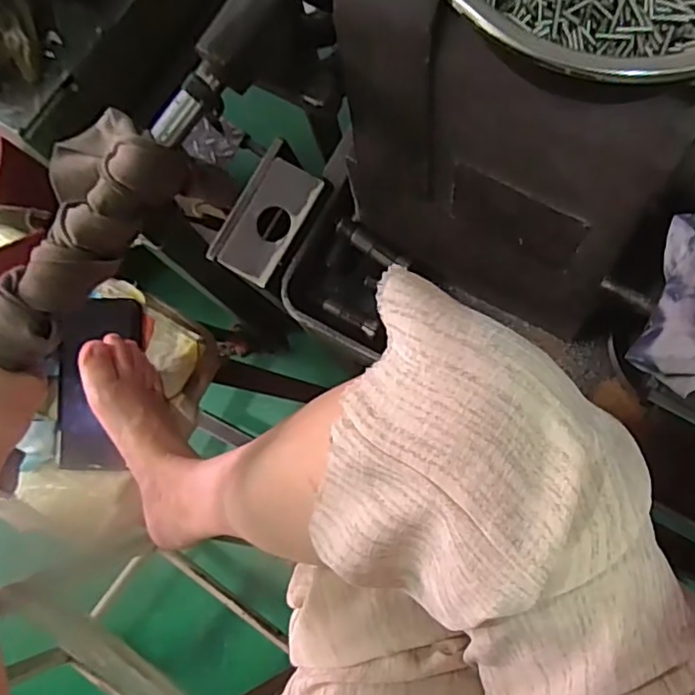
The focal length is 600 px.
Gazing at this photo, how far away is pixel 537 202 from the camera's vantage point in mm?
404

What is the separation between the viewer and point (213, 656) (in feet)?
3.867

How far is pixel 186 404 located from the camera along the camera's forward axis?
622 mm

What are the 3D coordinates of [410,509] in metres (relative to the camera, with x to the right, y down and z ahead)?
(0.033, 0.083, 0.291)

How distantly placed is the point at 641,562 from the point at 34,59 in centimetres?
69.4

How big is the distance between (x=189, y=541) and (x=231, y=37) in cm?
39.1

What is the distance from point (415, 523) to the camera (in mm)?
294

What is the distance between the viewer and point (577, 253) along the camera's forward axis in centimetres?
41.8

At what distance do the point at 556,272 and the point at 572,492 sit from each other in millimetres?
249

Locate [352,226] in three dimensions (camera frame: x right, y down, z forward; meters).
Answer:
(0.013, -0.103, 0.585)

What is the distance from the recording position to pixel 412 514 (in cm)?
29.2

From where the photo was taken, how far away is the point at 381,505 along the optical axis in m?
0.308

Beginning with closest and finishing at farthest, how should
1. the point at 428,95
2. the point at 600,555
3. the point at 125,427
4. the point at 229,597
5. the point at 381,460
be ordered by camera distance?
1. the point at 600,555
2. the point at 381,460
3. the point at 428,95
4. the point at 125,427
5. the point at 229,597

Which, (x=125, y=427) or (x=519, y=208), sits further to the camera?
(x=125, y=427)

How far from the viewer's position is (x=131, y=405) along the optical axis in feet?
1.794

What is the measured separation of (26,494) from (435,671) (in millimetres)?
451

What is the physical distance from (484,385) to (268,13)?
263 millimetres

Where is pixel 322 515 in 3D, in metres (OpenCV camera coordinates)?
(-0.012, 0.100, 0.344)

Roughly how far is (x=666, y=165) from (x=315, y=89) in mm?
228

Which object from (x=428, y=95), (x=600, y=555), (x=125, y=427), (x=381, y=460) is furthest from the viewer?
(x=125, y=427)

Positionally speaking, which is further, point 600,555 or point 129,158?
point 129,158

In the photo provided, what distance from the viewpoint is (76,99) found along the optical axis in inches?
27.64
